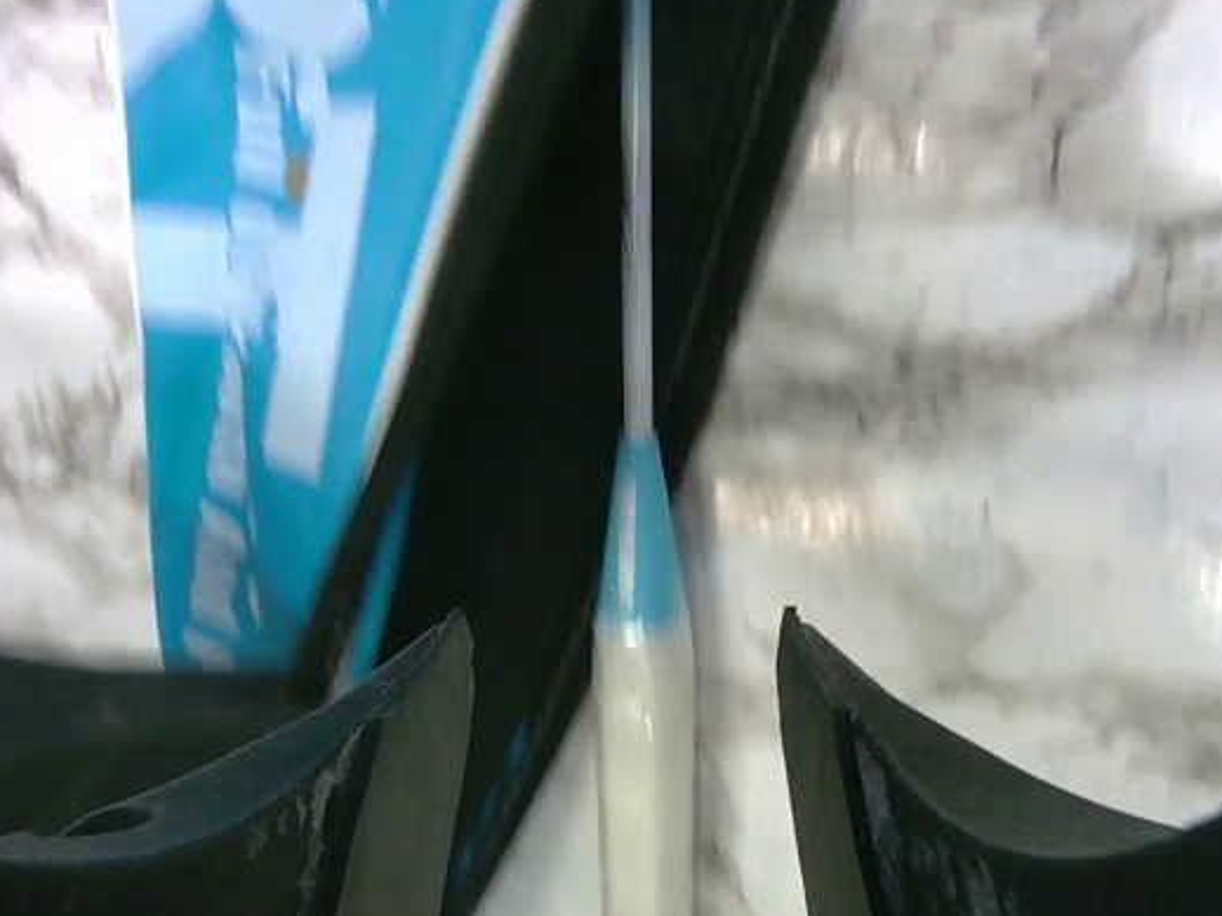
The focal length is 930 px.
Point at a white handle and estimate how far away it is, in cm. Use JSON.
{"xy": [641, 674], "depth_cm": 23.0}
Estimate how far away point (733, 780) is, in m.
0.25
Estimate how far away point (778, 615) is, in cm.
23.5
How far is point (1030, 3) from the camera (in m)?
0.17
